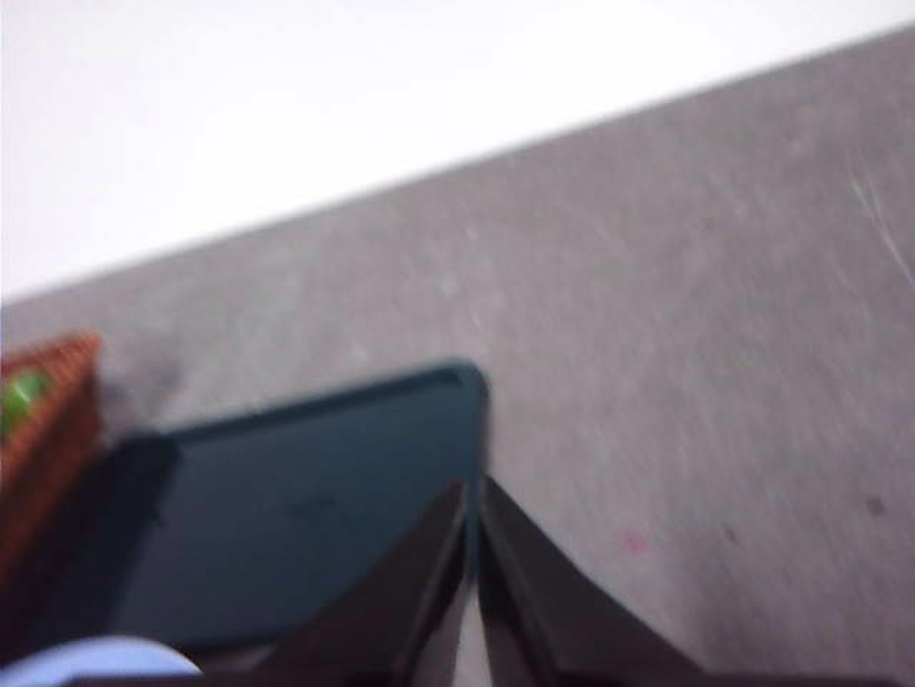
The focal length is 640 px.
**Which side of the fingers is the green pepper at [26, 385] on, and how far over? Report lengths in inches. Use a full sentence.**
Compared with the fingertips, the green pepper at [26, 385] sits off to the side by 10.7 inches to the left.

**Given the gripper's current pointing direction, how far ahead of the fingertips is the green pepper at [26, 385]? Report lengths in inches. Use a full sentence.**
The remaining forward travel before the fingers are even with the green pepper at [26, 385] is 10.1 inches.

